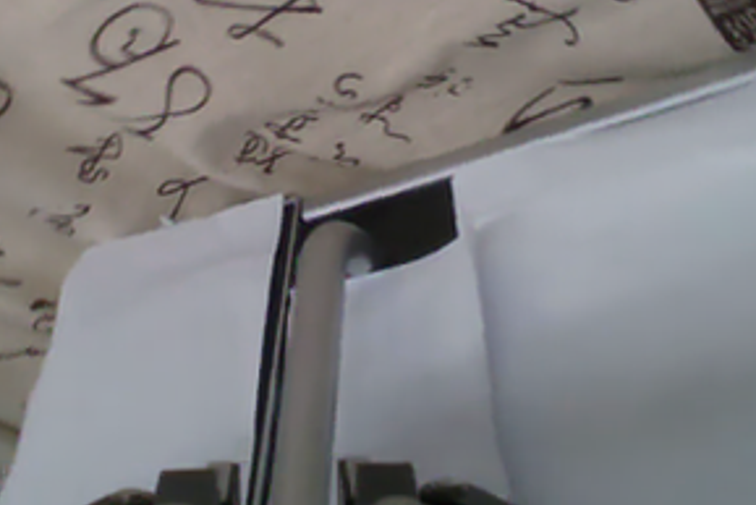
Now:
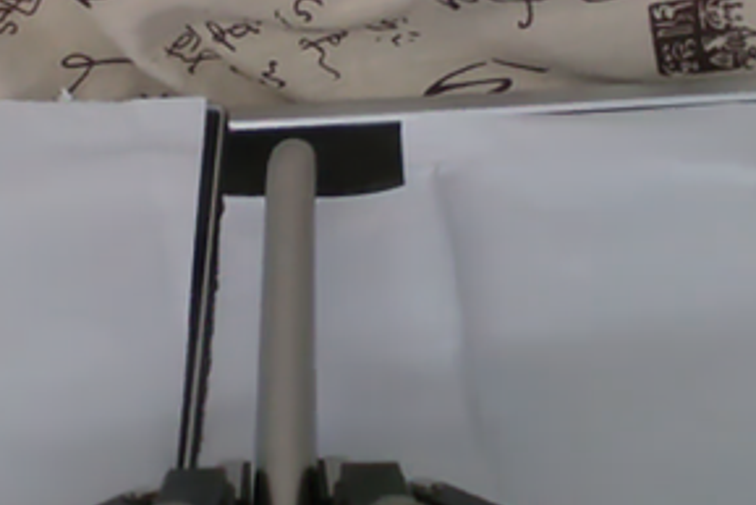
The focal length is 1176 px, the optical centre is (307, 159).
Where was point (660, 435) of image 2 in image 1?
[708, 461]
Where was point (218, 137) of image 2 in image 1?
[291, 230]
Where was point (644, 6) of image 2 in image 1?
out of view
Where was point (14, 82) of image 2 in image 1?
[119, 221]
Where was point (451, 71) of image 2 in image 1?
[522, 105]
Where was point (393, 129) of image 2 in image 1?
[446, 185]
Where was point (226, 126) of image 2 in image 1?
[300, 218]
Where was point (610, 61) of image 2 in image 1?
[681, 51]
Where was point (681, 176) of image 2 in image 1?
[732, 165]
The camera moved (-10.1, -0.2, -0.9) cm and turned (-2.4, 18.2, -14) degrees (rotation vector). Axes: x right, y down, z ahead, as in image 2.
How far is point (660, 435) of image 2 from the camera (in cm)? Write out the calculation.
Match in image 1: (708, 461)
Lens distortion: small
With the camera's turn undone = (708, 461) rotated by (2.4, -18.2, 14) degrees = (248, 436)
Shift in x = 248 - 660 = -412 px
Pixels from centre = 248 - 307 = -59 px
Depth = (focal length * move right - pixels from centre * move ahead) / shift = (1176 * (-10.1) - (-59) * (-0.9)) / (-412) = (-11877.6 - 53.1) / (-412) = -11930.7 / (-412) = 29.0 cm
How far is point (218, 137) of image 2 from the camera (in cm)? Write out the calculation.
Match in image 1: (291, 230)
Lens distortion: small
With the camera's turn undone = (291, 230) rotated by (2.4, -18.2, 14) degrees = (-105, 130)
Shift in x = -105 - 218 = -323 px
Pixels from centre = -105 - 307 = -412 px
Depth = (focal length * move right - pixels from centre * move ahead) / shift = (1176 * (-10.1) - (-412) * (-0.9)) / (-323) = (-11877.6 - 370.8) / (-323) = -12248.4 / (-323) = 37.9 cm
